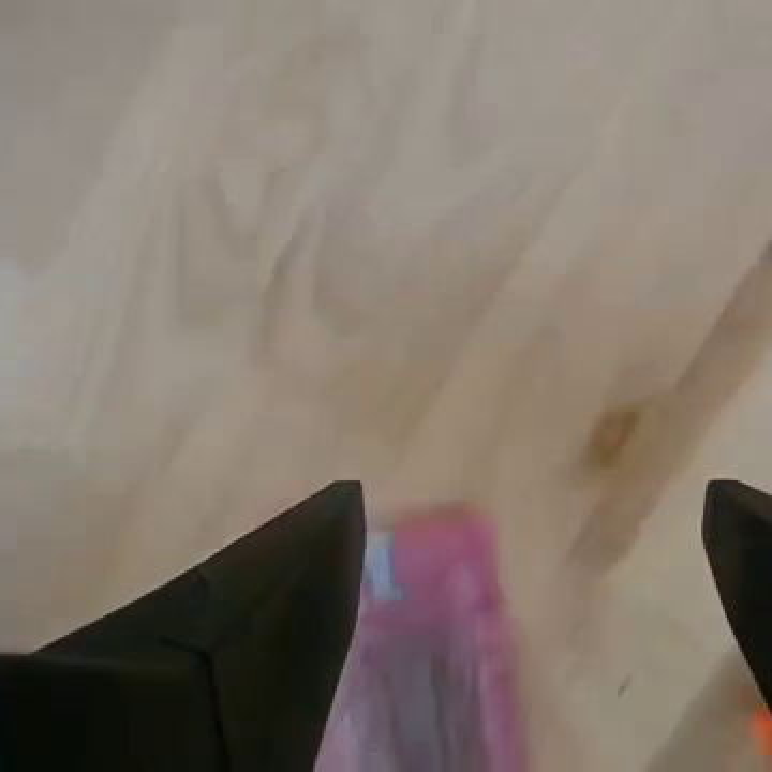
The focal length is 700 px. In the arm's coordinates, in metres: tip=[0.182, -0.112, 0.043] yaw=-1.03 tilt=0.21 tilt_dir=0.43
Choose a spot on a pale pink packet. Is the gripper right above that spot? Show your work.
Pale pink packet: pixel (432, 642)
Where the gripper would land: (507, 440)
Error right in the picture ~ -0.019 m
Error up in the picture ~ -0.051 m
Picture right, in the arm's axes = (cos(yaw), sin(yaw)) = (cos(-1.03), sin(-1.03)) = (0.515, -0.857)
Picture up, in the arm's axes = (-sin(yaw), cos(yaw)) = (0.857, 0.515)
Move = error right * picture right + error up * picture up = -0.019 * (0.515, -0.857) + (-0.051) * (0.857, 0.515) = (-0.053, -0.010) m
New position = tip + move = (0.182, -0.112) + (-0.053, -0.010) = (0.129, -0.122) m
Length of the move = sqrt((-0.053)**2 + (-0.010)**2) = 0.054 m
Lined up (within 0.02 m)? 0.054 >= 0.02, so no
